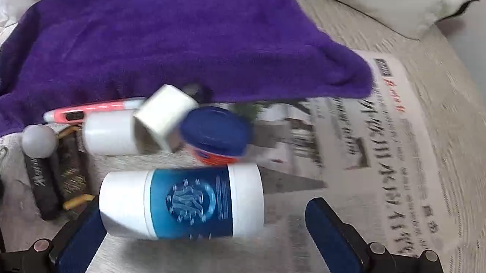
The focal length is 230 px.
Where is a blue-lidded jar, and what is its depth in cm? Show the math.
Pixel: (215, 136)
Edges: (183, 121), (246, 151)
Apparent size = √((246 − 183)² + (151 − 121)²) = 70 px
Real size ≈ 3.5 cm
Distance from the camera = focal length × real size ÷ apparent size = 230 × 3.5 ÷ 70 = 11.5 cm
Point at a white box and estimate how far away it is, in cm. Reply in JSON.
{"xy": [165, 114], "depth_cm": 12.4}
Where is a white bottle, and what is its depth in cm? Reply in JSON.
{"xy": [109, 133], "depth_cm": 12.1}
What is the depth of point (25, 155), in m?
0.13
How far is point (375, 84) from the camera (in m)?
0.15
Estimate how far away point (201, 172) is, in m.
0.10
